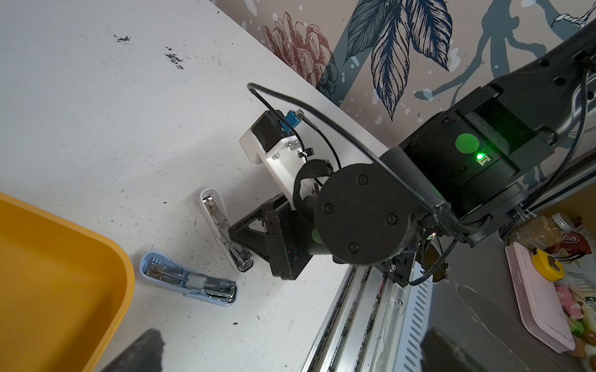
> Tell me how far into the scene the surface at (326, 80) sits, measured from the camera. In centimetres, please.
The surface at (326, 80) sits about 75.5 cm away.
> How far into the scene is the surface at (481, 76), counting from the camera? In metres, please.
Roughly 0.581 m from the viewpoint.
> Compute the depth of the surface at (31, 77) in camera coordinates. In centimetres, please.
It's about 36.5 cm away.
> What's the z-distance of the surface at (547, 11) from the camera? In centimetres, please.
Roughly 48.8 cm from the viewpoint.
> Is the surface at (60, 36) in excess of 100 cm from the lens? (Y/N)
N
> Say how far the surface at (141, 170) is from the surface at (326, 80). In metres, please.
That's roughly 0.558 m.
